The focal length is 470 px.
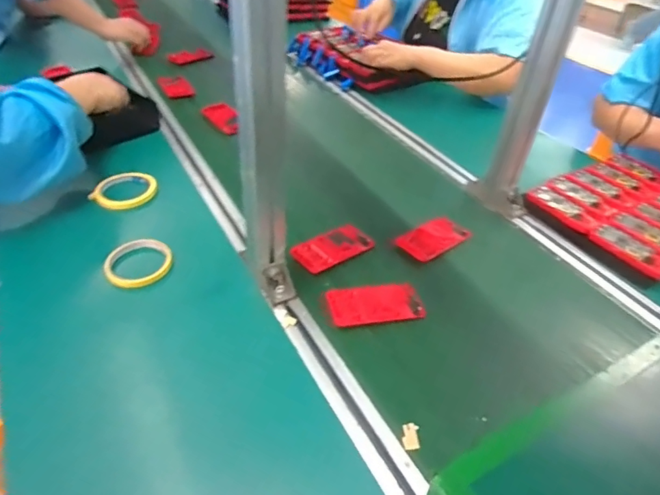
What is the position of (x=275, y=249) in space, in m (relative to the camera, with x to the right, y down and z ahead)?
(-0.070, 0.003, 0.606)

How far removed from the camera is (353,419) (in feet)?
1.62

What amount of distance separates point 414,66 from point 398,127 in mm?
168

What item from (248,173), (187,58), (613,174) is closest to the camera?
(248,173)

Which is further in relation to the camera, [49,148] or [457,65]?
[457,65]

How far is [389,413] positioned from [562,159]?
821 millimetres

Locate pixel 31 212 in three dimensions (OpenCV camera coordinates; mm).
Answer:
(-445, -51, 704)

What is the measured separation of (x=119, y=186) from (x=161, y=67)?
611 millimetres

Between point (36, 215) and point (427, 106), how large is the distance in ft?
2.94

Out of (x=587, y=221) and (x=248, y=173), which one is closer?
(x=248, y=173)

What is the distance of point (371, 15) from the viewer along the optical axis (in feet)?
3.97

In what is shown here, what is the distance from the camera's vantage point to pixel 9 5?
1.25 metres

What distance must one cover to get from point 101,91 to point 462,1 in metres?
0.86

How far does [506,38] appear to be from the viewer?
112.6cm

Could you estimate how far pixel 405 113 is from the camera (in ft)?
3.90

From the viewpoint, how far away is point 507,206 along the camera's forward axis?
800mm

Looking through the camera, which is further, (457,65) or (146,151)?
(457,65)

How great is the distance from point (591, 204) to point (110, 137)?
2.848 ft

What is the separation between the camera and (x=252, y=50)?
0.44 metres

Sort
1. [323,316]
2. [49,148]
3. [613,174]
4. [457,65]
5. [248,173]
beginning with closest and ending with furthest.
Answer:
1. [248,173]
2. [323,316]
3. [49,148]
4. [613,174]
5. [457,65]

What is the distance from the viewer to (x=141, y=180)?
798 mm

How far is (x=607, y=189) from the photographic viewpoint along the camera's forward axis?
83.9cm

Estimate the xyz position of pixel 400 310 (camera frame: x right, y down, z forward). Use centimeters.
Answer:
(9.2, 8.3, 61.0)
